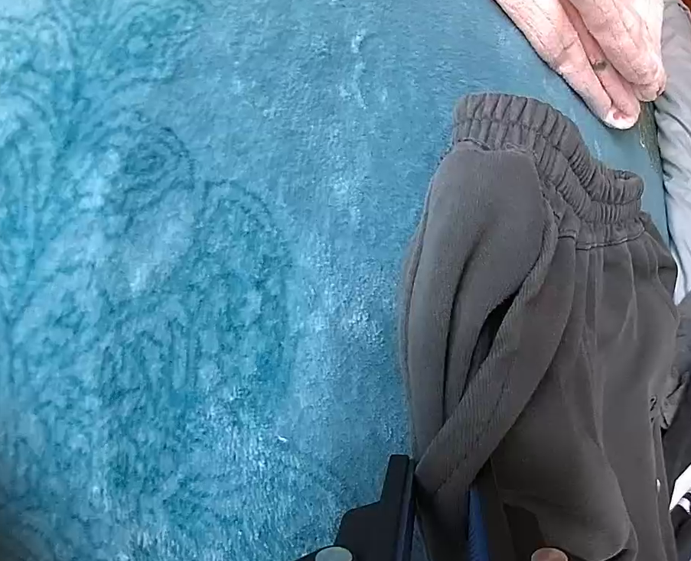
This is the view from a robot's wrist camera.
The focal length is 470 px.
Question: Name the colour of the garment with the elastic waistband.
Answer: Dark grey

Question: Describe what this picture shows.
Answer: A gripper is closing around part of a dark grey garment with an elastic waistband, lying on a teal plush surface, with a person's hand at the top right.

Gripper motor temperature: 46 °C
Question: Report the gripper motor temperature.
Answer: 46 °C

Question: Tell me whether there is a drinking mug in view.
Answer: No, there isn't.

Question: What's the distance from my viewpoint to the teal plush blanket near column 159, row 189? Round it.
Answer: 12 centimeters.

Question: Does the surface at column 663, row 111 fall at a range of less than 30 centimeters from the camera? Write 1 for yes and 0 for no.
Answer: 0

